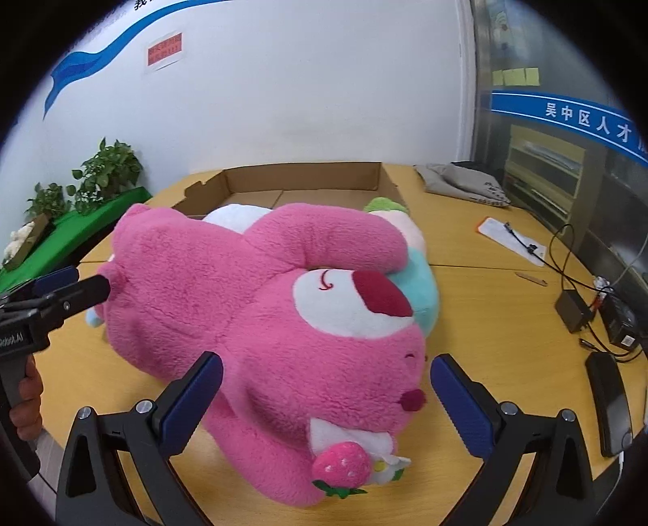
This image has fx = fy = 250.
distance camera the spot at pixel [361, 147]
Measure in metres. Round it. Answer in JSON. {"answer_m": 0.96}
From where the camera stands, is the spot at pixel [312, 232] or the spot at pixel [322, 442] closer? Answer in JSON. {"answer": "spot at pixel [322, 442]"}
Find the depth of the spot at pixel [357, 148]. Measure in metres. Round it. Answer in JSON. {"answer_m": 0.96}
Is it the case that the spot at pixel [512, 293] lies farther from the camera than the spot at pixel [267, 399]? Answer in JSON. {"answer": true}
